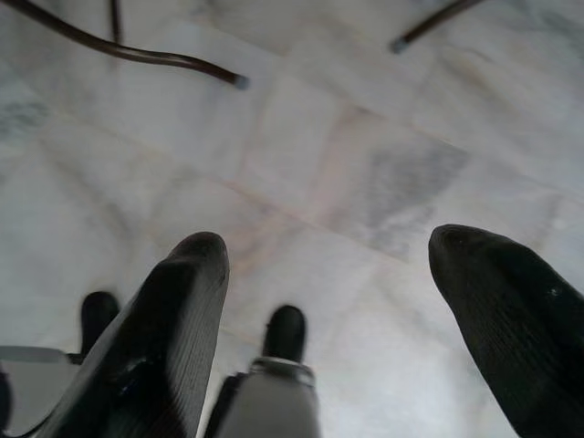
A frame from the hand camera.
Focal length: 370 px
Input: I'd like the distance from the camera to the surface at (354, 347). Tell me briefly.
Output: Close to 63.3 centimeters.
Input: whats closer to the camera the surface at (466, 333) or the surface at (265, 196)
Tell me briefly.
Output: The surface at (466, 333), by the look of it.
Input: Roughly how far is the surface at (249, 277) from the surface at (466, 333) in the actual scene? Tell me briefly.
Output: Close to 59.0 centimeters.
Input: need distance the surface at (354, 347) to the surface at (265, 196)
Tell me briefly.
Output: Straight line: 30.9 centimeters.
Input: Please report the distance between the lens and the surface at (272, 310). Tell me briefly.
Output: Close to 64.8 centimeters.
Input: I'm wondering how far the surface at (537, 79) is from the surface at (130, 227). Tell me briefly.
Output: Close to 94.1 centimeters.
